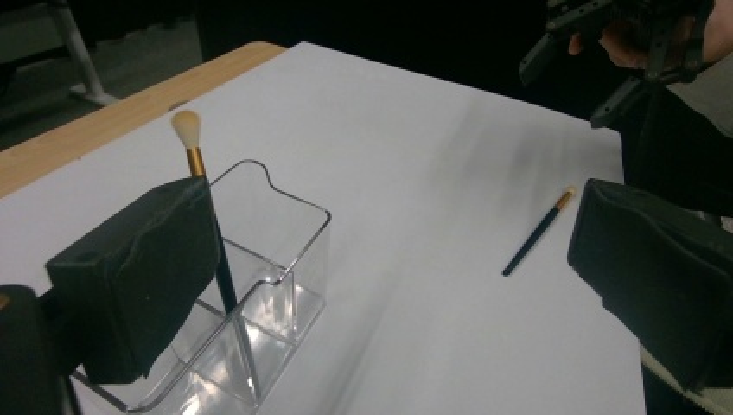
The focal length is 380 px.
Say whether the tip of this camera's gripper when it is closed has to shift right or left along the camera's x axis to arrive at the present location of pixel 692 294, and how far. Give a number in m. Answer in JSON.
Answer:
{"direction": "right", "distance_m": 0.043}

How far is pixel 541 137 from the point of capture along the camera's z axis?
1.542 ft

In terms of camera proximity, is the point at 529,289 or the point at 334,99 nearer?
the point at 529,289

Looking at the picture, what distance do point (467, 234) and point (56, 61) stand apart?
2472mm

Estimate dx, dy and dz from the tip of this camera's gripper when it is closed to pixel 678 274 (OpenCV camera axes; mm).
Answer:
(42, 5, -50)

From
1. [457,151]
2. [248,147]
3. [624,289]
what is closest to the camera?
[624,289]

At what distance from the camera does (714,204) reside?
407 mm

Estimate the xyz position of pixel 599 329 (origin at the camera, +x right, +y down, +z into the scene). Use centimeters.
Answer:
(17.2, 9.0, 27.2)

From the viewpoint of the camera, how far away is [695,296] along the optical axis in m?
0.060

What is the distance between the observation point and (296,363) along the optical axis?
23.5 cm

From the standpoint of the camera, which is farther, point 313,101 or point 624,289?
point 313,101

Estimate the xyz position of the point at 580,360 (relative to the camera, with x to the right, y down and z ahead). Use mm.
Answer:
(146, 105, 252)

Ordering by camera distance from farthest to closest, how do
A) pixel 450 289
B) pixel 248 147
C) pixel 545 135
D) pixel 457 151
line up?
pixel 545 135 → pixel 457 151 → pixel 248 147 → pixel 450 289

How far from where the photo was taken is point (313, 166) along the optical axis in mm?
386

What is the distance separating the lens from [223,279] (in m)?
0.196

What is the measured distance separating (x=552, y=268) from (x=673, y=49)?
0.605 ft

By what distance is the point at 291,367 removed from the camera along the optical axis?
233 millimetres

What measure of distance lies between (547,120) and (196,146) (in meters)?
0.468

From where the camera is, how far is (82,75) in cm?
156.0

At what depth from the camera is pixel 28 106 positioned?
1.614 m

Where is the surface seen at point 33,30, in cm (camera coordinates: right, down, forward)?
(-127.4, -67.9, 143.2)

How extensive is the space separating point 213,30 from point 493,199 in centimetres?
133.9

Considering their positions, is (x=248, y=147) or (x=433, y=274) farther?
(x=248, y=147)

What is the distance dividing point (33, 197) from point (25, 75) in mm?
2126

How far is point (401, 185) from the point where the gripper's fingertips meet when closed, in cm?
26.5

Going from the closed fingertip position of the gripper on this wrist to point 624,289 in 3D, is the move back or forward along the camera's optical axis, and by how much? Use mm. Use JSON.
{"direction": "back", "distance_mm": 39}
